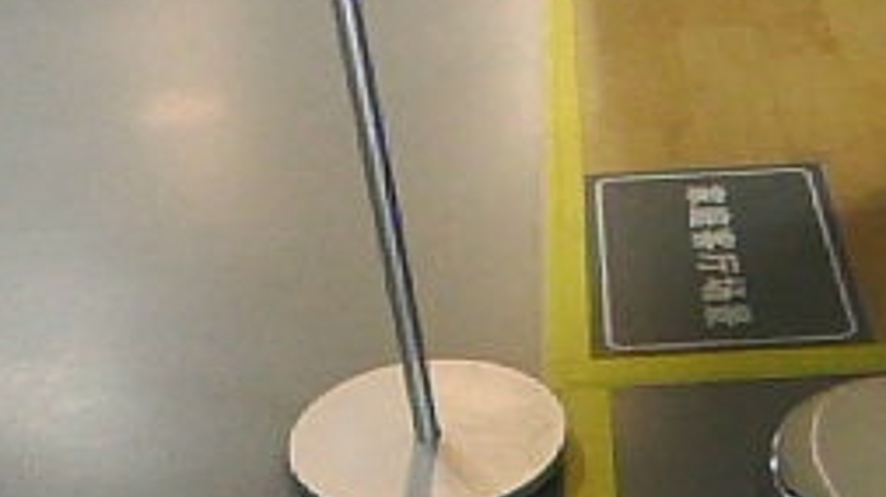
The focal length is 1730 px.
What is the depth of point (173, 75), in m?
2.554
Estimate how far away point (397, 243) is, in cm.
155.8
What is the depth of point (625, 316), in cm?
194.0
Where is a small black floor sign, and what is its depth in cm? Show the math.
Pixel: (716, 260)
Opposite edges: (596, 265), (837, 252)
Size in pixels = √((837 - 596)² + (265 - 252)²) = 241 px
Real size ≈ 28.5 cm
Distance from the camera = focal length · real size / size in pixels = 1730 · 28.5 / 241 = 204.6 cm
